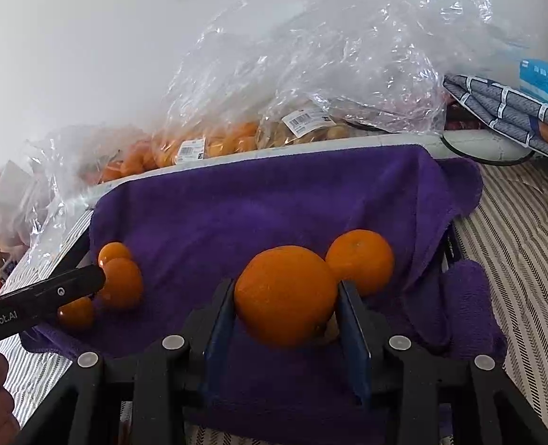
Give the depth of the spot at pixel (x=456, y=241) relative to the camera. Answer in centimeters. Measured from the camera, the spot at pixel (x=456, y=241) is 13.6 centimeters away.
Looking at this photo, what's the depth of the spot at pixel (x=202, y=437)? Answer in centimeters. From the viewpoint of this photo, the spot at pixel (x=202, y=437) is 12.2 centimeters away.
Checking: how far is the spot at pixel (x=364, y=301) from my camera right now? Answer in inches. The z-distance from the camera to the spot at pixel (x=364, y=301) is 6.1 inches.
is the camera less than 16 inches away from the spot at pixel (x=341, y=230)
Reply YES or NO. YES.
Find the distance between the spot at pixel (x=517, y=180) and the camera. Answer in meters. The range from the camera to the spot at pixel (x=517, y=180) is 0.202 meters.
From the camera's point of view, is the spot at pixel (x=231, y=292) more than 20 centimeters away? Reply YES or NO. NO.
